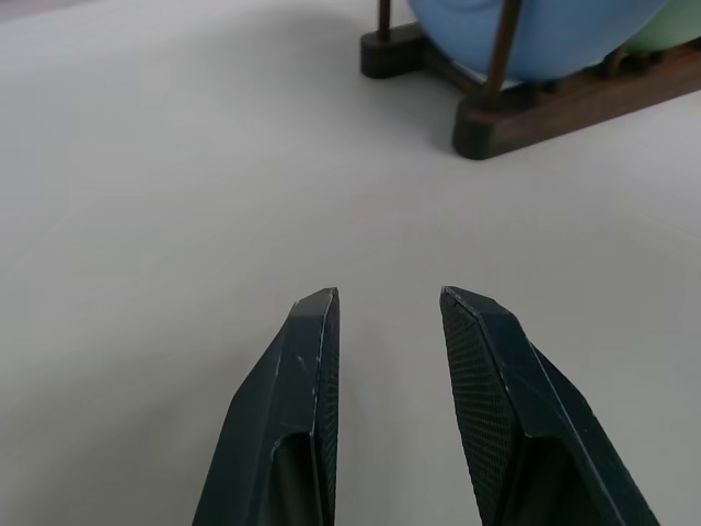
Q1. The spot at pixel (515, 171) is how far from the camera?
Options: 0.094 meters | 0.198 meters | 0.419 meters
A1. 0.198 meters

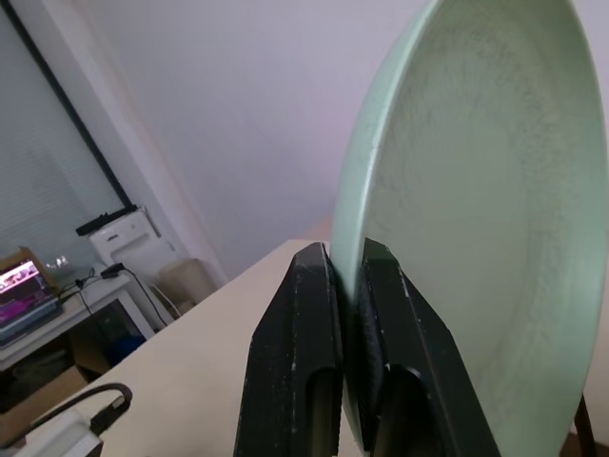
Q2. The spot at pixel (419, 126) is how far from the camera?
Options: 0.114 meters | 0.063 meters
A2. 0.114 meters

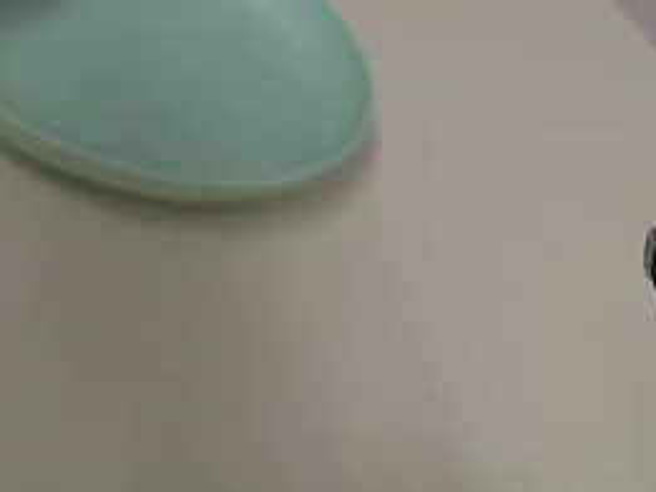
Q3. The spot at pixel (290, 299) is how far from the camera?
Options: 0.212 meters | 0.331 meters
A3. 0.331 meters

